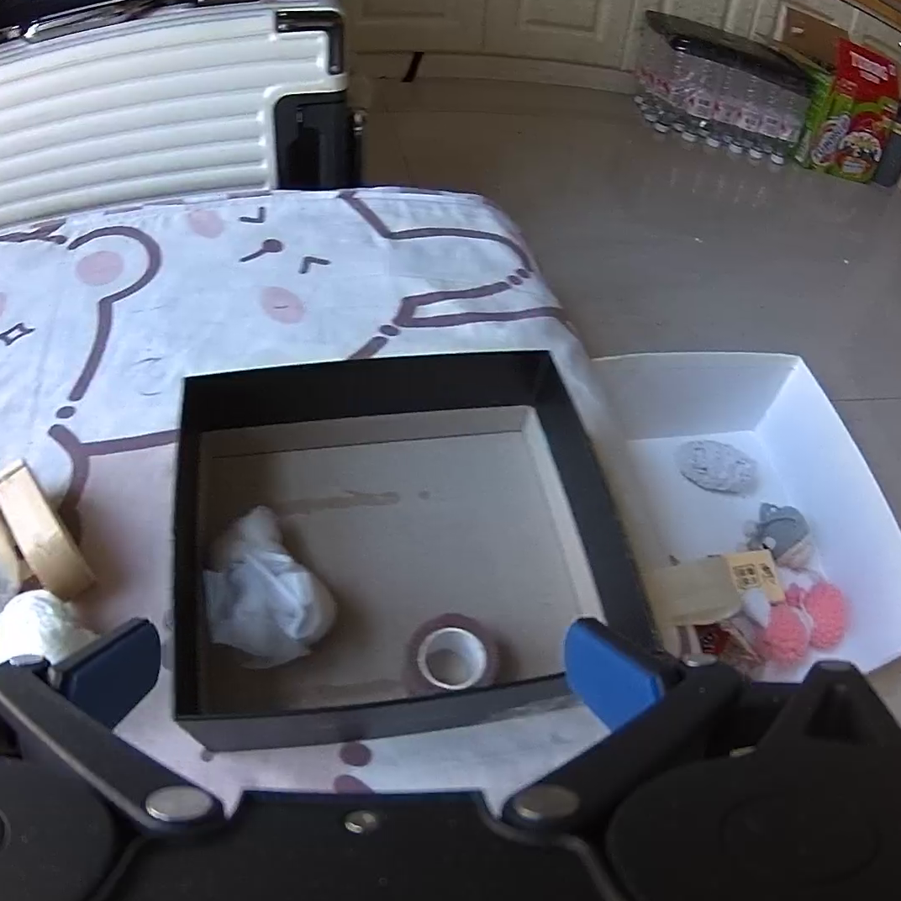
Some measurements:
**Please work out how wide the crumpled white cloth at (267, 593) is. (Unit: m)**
Probably around 0.051m.

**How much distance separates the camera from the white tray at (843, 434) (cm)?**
I'd say 47.2cm.

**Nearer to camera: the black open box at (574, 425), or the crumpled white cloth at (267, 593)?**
I'd say the crumpled white cloth.

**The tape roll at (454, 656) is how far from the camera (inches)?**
Somewhere near 11.3in.

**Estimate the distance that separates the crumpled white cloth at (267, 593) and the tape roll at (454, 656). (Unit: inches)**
Around 3.7in.

